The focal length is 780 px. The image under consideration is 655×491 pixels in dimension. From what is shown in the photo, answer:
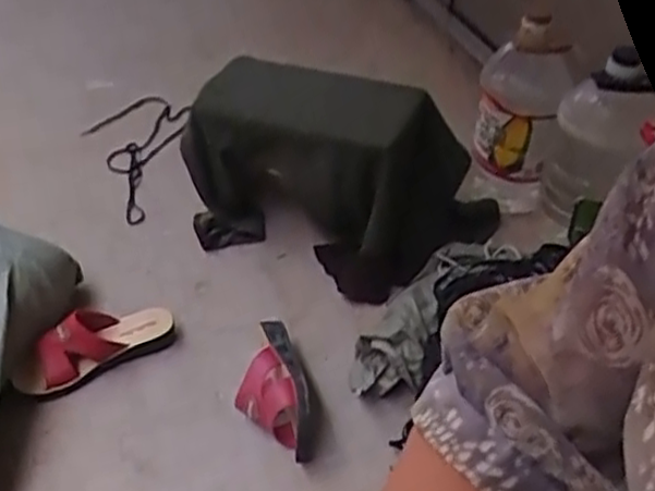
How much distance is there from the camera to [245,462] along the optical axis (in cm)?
102.2

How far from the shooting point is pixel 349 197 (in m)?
1.21

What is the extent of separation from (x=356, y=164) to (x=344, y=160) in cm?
1.9

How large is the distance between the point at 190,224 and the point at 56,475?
576 mm

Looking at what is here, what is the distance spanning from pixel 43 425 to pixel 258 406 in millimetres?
301

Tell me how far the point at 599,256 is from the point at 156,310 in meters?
1.00

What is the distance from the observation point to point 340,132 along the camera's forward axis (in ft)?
3.85

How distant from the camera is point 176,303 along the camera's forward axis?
1.26 m

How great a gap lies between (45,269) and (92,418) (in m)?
0.24

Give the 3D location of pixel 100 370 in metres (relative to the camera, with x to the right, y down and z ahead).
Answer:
(-0.333, 0.184, 1.146)

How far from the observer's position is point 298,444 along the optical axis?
38.76 inches

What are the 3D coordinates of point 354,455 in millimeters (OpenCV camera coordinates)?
(35, 270, 999)

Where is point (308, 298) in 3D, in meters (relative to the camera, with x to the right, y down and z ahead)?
(-0.030, 0.087, 1.272)

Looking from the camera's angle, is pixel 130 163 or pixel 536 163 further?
pixel 130 163

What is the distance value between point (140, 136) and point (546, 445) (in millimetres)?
1536

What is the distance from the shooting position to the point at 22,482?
988mm

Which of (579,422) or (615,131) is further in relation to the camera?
(615,131)

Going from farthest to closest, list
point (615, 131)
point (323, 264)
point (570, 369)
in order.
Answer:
1. point (323, 264)
2. point (615, 131)
3. point (570, 369)

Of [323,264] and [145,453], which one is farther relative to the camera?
[323,264]

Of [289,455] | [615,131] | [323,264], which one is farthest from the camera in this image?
[323,264]

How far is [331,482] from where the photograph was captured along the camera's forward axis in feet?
3.19

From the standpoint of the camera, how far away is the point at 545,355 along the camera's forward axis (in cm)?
31.3

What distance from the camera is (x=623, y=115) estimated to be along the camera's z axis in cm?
113.3
